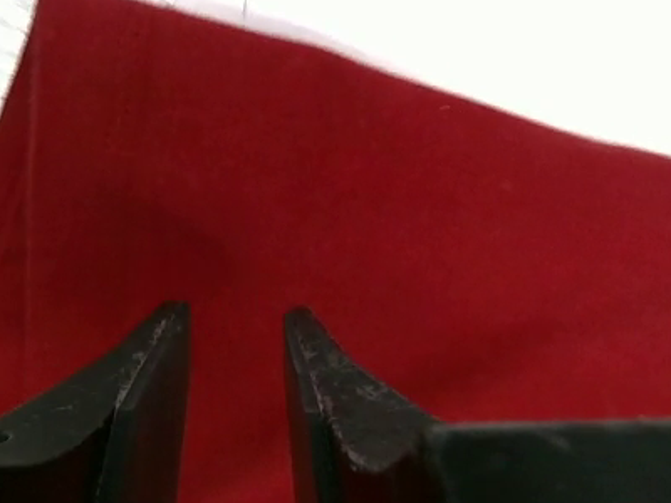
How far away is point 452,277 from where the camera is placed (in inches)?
7.27

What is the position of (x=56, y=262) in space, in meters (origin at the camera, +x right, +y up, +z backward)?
(-0.070, -0.003, -0.159)

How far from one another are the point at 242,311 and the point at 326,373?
77 mm

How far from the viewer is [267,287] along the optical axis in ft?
0.571

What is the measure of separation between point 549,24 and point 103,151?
121 millimetres

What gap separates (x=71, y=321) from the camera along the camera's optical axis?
0.162 meters

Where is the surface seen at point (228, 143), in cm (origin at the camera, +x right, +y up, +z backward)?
(-2.7, 2.7, -16.3)

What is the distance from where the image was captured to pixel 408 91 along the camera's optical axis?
0.172 meters

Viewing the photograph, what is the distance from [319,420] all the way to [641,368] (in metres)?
0.154

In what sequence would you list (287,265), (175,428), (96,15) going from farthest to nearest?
(287,265) > (96,15) > (175,428)

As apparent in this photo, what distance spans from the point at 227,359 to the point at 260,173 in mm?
51

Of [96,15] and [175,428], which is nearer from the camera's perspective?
[175,428]

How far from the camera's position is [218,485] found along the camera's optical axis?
18.3cm

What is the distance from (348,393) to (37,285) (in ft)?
0.337

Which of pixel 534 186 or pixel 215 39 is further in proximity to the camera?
pixel 534 186

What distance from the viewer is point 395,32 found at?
17.0cm

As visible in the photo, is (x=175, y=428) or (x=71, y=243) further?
(x=71, y=243)

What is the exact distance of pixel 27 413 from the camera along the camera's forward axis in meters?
0.082

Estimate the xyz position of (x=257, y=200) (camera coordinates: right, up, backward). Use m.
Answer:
(-0.020, 0.013, -0.168)

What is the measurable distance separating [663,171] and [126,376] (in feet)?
0.523

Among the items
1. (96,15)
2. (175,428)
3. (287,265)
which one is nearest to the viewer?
(175,428)

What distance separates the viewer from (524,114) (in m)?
0.183

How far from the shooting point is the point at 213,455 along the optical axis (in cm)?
18.0
